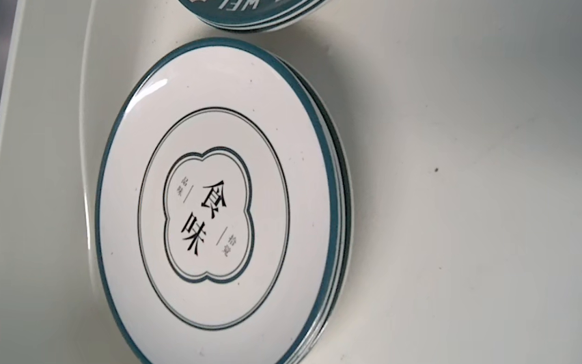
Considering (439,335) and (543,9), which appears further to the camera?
(439,335)

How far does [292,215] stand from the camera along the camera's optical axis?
0.770 ft

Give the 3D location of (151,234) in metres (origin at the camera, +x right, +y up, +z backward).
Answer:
(-0.090, -0.031, -0.292)

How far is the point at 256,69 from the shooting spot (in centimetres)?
23.9

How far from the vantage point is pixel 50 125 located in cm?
28.3

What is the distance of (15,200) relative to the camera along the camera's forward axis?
0.28 meters

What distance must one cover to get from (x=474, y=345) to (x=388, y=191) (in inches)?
2.70

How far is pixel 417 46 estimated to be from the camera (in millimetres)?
218

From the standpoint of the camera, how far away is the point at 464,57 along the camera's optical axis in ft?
0.68

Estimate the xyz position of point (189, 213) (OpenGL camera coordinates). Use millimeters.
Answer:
(-61, -17, -274)

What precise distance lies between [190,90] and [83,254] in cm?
13.7

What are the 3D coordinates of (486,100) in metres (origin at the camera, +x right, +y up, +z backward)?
(0.082, 0.034, -0.202)

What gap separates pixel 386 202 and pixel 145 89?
0.16 metres

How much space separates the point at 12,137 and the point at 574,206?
11.42 inches

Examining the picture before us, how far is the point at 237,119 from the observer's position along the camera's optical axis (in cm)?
25.7

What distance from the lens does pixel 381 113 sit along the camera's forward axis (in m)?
0.23

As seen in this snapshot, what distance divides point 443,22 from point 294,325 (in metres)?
0.15

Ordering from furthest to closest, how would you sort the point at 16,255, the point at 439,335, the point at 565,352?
the point at 16,255 > the point at 439,335 > the point at 565,352

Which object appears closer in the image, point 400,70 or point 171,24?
point 400,70

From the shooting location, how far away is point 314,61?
0.812 ft

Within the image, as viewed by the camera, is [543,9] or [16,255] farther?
[16,255]

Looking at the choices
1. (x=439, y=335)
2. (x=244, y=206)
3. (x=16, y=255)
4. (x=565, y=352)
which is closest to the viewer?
(x=565, y=352)

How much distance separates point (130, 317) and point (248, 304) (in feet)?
0.29
